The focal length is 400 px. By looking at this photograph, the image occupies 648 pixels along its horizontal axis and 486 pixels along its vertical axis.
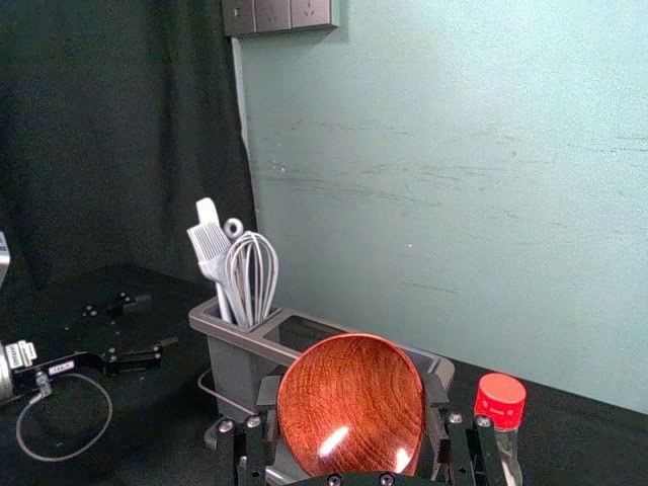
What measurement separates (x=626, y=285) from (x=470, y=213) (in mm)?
286

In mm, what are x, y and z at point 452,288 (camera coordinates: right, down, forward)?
(273, 94, 843)

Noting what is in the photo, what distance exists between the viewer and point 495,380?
26.6 centimetres

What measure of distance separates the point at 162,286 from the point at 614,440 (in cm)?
73.8

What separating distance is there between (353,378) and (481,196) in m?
0.669

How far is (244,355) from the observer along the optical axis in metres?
0.359

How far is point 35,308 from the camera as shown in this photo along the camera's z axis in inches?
28.36

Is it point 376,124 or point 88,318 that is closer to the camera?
point 88,318

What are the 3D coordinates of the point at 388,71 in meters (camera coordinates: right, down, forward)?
(0.125, -0.330, 0.760)

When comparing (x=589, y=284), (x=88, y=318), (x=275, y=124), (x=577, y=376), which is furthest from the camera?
(x=275, y=124)

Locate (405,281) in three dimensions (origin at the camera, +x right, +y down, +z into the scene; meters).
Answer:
(0.184, 0.085, 0.892)

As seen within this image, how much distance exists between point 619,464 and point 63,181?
941 millimetres

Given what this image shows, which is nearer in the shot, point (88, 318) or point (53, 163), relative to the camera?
point (88, 318)

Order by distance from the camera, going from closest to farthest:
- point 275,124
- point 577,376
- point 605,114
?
point 605,114
point 577,376
point 275,124

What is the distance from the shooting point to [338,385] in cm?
16.6

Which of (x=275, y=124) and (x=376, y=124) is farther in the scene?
(x=275, y=124)

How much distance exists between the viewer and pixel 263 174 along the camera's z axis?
3.244ft

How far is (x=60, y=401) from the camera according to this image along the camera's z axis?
19.20 inches

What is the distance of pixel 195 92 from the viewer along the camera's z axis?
2.870 feet

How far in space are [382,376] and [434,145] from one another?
67.5cm

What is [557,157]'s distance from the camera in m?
0.672

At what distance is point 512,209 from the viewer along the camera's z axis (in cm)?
73.4

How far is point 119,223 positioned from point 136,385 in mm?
459
